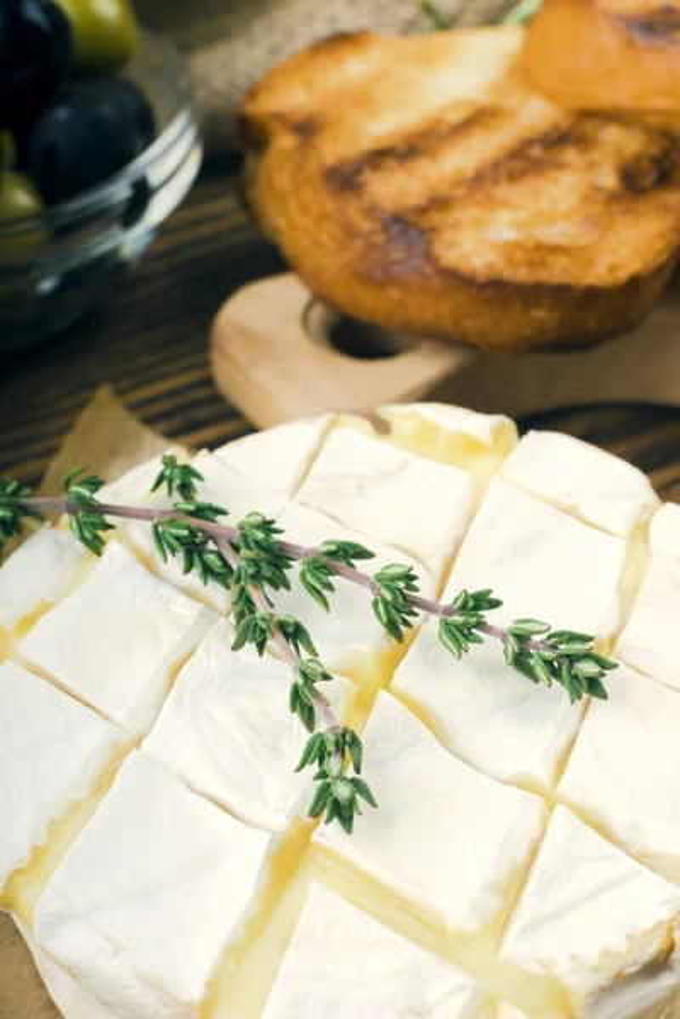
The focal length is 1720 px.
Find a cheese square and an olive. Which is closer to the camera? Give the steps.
Cheese square: pixel (437, 826), depth ≈ 19.6 cm
Olive: pixel (89, 135), depth ≈ 26.5 cm
Comparison: 19.6 < 26.5
Closer: cheese square
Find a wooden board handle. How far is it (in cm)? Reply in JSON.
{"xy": [306, 359], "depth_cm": 27.8}
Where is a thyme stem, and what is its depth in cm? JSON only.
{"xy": [284, 547], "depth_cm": 21.1}
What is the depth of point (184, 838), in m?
0.197
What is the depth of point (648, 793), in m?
0.199
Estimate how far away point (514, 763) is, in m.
0.201
